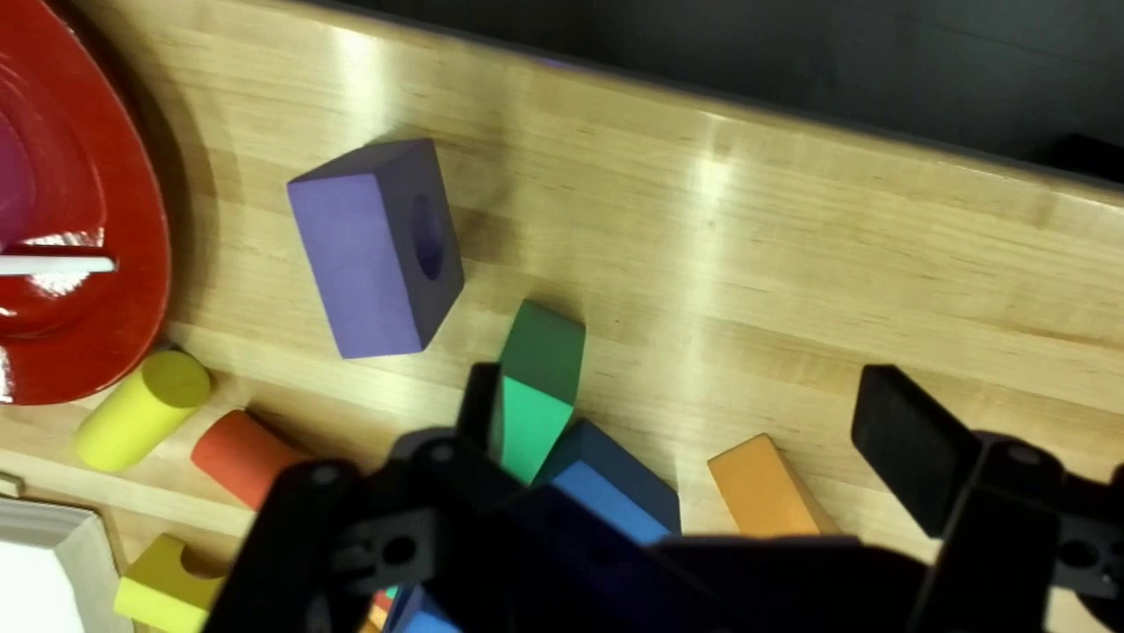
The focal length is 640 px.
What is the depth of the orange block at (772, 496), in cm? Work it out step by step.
Actual span ≈ 4.3 cm
Opposite edges: (735, 525), (799, 477)
Apparent span = √((799 − 735)² + (525 − 477)²) = 80 px
Depth = focal length × actual span / apparent span = 640 × 4.3 / 80 = 34.4 cm
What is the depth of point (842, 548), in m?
0.095
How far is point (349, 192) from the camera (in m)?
0.237
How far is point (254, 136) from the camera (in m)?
0.310
